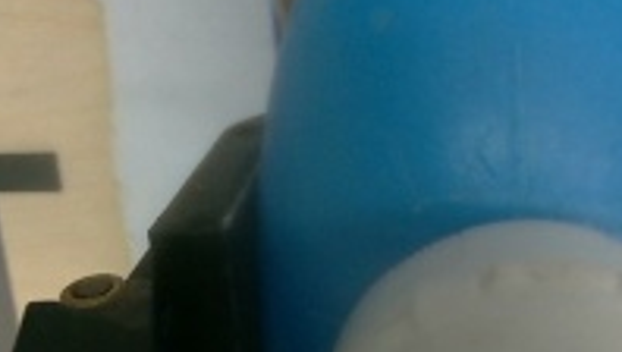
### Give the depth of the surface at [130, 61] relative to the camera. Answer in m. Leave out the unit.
0.343

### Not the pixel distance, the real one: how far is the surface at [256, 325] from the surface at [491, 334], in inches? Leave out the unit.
1.5

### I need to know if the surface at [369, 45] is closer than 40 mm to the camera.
no

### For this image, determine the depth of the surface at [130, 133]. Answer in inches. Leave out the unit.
14.0

